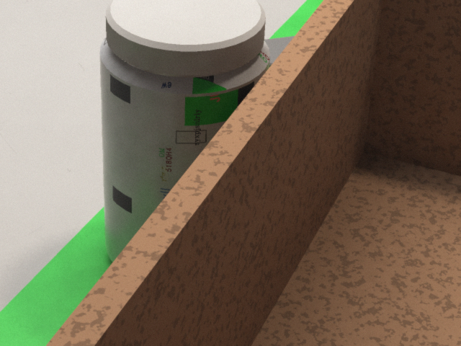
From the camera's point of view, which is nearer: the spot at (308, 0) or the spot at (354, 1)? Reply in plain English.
Of the spot at (354, 1) and the spot at (308, 0), the one nearer the lens is the spot at (354, 1).

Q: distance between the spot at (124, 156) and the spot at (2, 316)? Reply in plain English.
The actual distance between the spot at (124, 156) and the spot at (2, 316) is close to 3.7 in.

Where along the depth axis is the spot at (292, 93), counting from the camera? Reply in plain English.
The camera depth at the spot at (292, 93) is 18.1 in.

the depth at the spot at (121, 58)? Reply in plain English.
The spot at (121, 58) sits 18.6 in from the camera.

